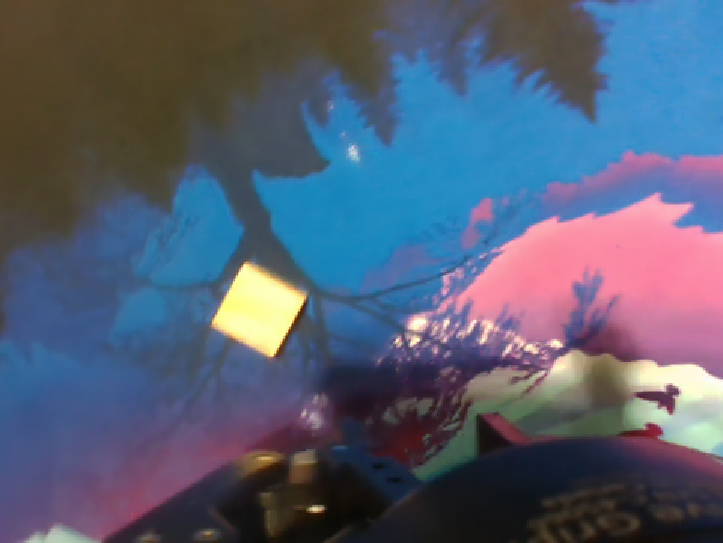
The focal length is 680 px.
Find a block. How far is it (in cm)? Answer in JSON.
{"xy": [255, 317], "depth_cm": 28.6}
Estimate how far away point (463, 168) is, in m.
0.31
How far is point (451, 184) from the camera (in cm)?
30.9
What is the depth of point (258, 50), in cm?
31.1
